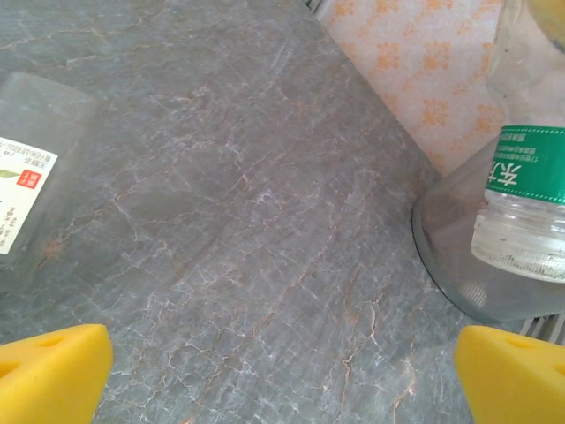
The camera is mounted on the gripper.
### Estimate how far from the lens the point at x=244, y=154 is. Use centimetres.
40.8 centimetres

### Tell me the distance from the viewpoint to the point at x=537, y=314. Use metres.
0.412 metres

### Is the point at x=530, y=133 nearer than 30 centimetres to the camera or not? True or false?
True

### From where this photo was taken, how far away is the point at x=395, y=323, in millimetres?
388 millimetres

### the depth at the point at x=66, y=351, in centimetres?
7.6 centimetres

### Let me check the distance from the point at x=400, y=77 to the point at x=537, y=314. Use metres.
0.454 metres

